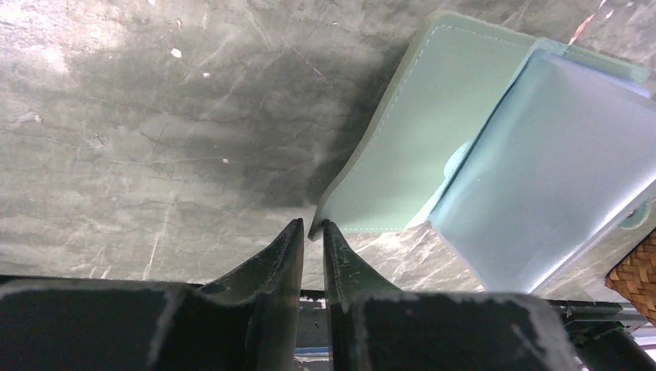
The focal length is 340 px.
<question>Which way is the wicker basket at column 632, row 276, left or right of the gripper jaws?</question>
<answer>right</answer>
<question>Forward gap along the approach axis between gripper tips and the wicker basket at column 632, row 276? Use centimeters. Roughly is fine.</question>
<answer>5 cm</answer>
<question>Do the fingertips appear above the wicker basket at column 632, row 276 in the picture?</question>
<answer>yes</answer>
